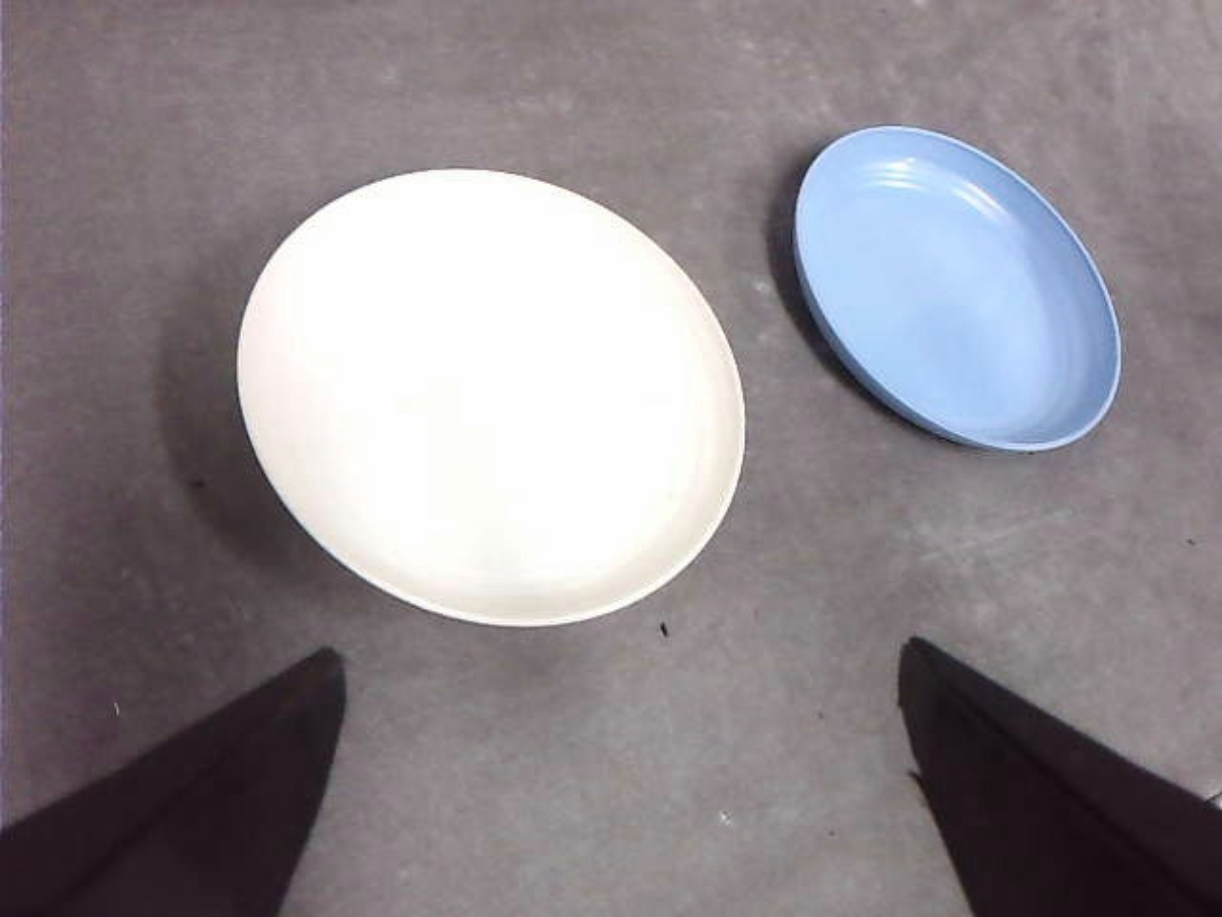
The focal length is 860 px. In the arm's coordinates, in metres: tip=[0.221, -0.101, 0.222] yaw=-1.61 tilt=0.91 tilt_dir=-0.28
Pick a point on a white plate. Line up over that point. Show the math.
White plate: at (491, 398)
Going straight down, the gripper lands at: (451, 833)
Offset right in the image ≈ -0.002 m
Offset up in the image ≈ 0.168 m
Image right, in the arm's axes = (cos(yaw), sin(yaw)) = (cos(-1.61), sin(-1.61)) = (-0.039, -0.999)
Image up, in the arm's axes = (-sin(yaw), cos(yaw)) = (0.999, -0.039)
Move = offset right × image right + offset up × image up = -0.002 × (-0.039, -0.999) + 0.168 × (0.999, -0.039) = (0.168, -0.005) m
Target = tip + move = (0.221, -0.101) + (0.168, -0.005) = (0.389, -0.106) m
Length of the move = √(0.168² + (-0.005)²) = 0.168 m
Lined up already (within 0.02 m)? 0.168 ≥ 0.02, so no
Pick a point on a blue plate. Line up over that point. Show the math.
Blue plate: at (955, 285)
Going straight down, the gripper lands at: (451, 833)
Offset right in the image ≈ 0.251 m
Offset up in the image ≈ 0.290 m
Image right, in the arm's axes = (cos(yaw), sin(yaw)) = (cos(-1.61), sin(-1.61)) = (-0.039, -0.999)
Image up, in the arm's axes = (-sin(yaw), cos(yaw)) = (0.999, -0.039)
Move = offset right × image right + offset up × image up = 0.251 × (-0.039, -0.999) + 0.290 × (0.999, -0.039) = (0.280, -0.262) m
Target = tip + move = (0.221, -0.101) + (0.280, -0.262) = (0.501, -0.363) m
Length of the move = √(0.280² + (-0.262)²) = 0.383 m
Lined up already (within 0.02 m)? 0.383 ≥ 0.02, so no
